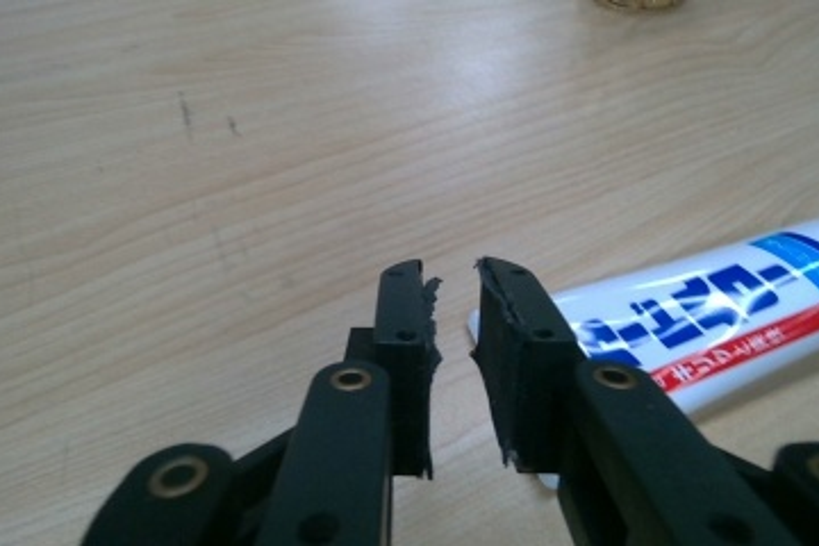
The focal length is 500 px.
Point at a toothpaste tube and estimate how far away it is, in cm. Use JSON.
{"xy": [706, 319], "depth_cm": 15.6}
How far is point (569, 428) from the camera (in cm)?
7.5
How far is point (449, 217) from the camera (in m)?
0.212
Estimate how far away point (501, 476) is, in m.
0.152
